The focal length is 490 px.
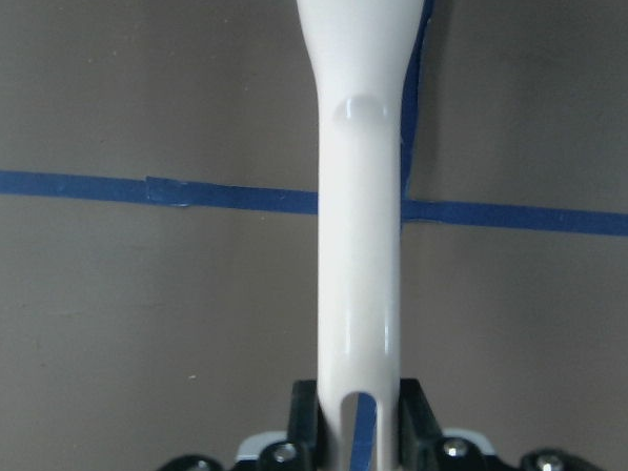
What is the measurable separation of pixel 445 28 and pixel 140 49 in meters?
0.12

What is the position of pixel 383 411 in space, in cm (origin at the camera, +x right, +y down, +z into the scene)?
(2.0, 5.0, 13.8)

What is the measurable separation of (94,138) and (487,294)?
179mm

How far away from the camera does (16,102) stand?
19.2 cm

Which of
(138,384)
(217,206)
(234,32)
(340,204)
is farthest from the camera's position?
(138,384)

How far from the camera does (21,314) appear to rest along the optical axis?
22.2cm

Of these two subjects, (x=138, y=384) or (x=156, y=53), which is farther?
(x=138, y=384)

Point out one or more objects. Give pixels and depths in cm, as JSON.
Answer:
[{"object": "white brush handle", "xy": [361, 245], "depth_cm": 13.8}]

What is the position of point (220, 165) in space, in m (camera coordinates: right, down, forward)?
(-0.038, -0.029, 0.198)

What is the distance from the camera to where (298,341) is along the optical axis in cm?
22.3

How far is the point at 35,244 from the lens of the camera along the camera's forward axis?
0.21 metres

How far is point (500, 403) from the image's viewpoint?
9.16 inches

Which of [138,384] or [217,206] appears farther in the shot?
[138,384]

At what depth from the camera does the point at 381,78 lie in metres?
0.14

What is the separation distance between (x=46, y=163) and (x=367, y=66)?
0.458 feet

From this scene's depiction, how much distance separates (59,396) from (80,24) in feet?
0.56

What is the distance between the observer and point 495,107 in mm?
189

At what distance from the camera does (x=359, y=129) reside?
0.14 meters
